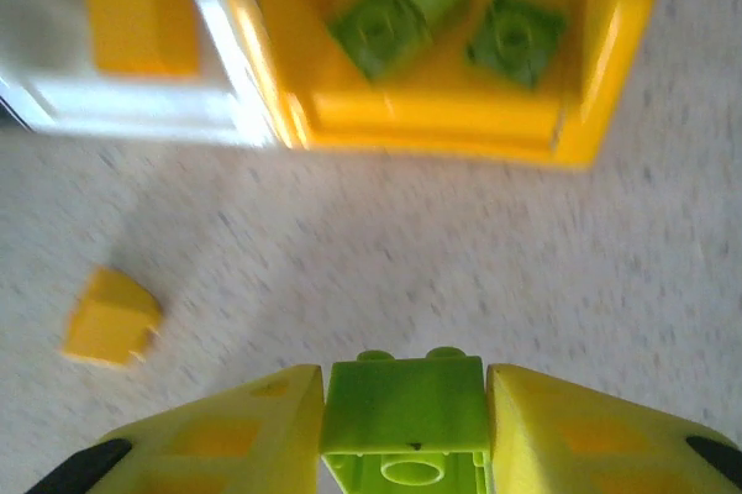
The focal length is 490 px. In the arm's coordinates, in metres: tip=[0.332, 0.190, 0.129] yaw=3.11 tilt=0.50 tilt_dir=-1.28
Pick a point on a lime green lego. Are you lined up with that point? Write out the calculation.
Lime green lego: pixel (401, 393)
Going straight down, the gripper lands at: (404, 389)
Gap right in the image ≈ 0.000 m
Gap up in the image ≈ 0.000 m
Image right, in the arm's axes = (cos(yaw), sin(yaw)) = (cos(3.11), sin(3.11)) = (-1.000, 0.032)
Image up, in the arm's axes = (-sin(yaw), cos(yaw)) = (-0.032, -1.000)
Move = gap right * image right + gap up * image up = 0.000 * (-1.000, 0.032) + 0.000 * (-0.032, -1.000) = (0.000, 0.000) m
New position = tip + move = (0.332, 0.190) + (0.000, 0.000) = (0.332, 0.190) m
Distance to move = sqrt(0.000^2 + 0.000^2) = 0.000 m
Lined up (within 0.02 m)? 0.000 < 0.02, so yes
